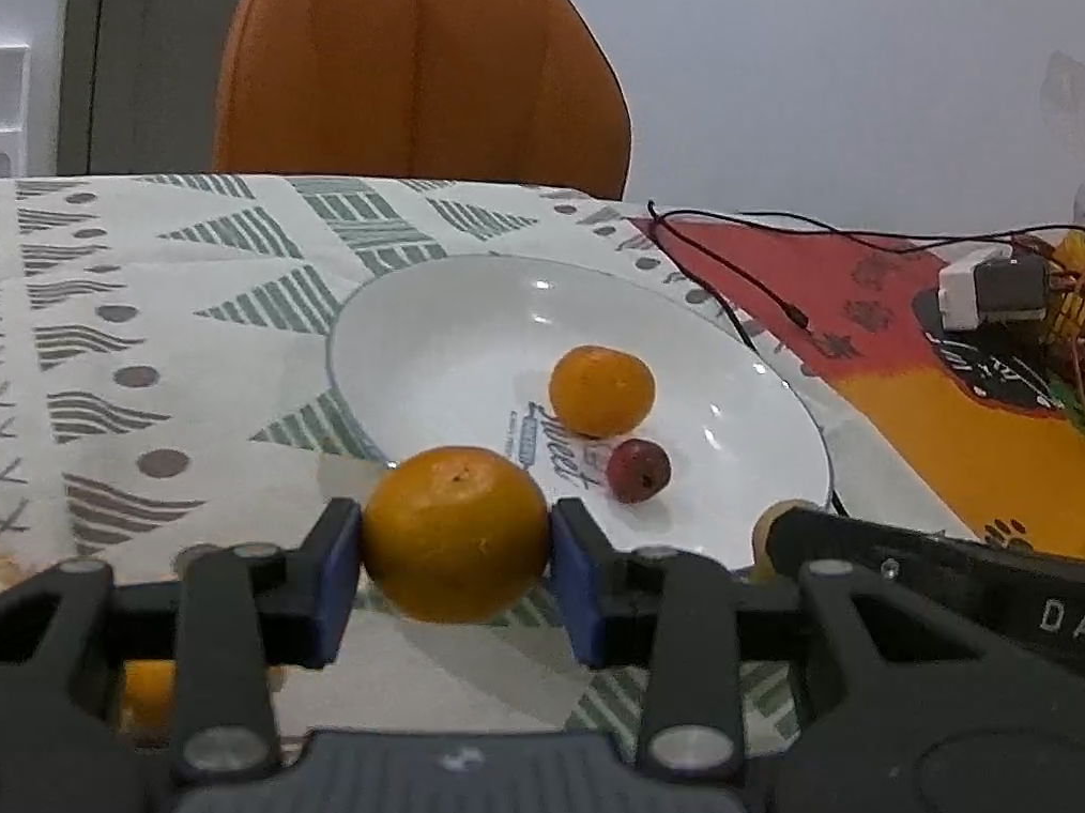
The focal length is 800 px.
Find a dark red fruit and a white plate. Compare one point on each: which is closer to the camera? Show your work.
Dark red fruit: at (638, 471), depth ≈ 29.5 cm
White plate: at (442, 350), depth ≈ 34.7 cm
Compare the depths: 29.5 < 34.7
Closer: dark red fruit
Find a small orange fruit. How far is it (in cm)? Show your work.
Position in the image: (454, 528)
Opposite edges: (455, 446), (455, 622)
Size in pixels = 622 − 446 = 176 px
True size ≈ 3.2 cm
Distance from the camera = focal length × true size ÷ size in pixels = 800 × 3.2 ÷ 176 = 14.5 cm
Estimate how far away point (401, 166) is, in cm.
82.0
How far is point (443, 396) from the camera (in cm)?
33.2
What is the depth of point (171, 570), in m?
0.229
